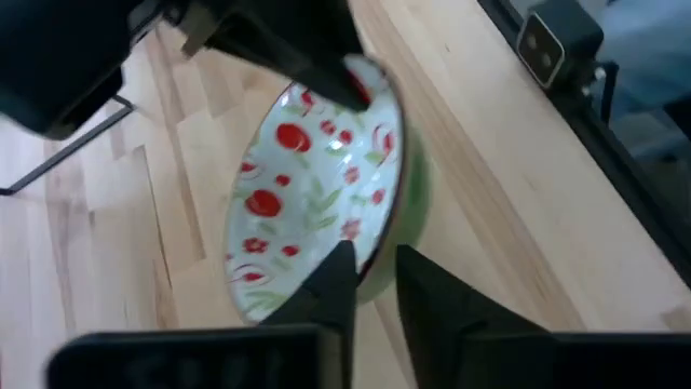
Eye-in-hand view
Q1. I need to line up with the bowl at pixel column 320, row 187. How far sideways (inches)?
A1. left 1.0 inches

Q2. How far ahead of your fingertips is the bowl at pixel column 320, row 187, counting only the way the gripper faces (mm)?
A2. 74 millimeters

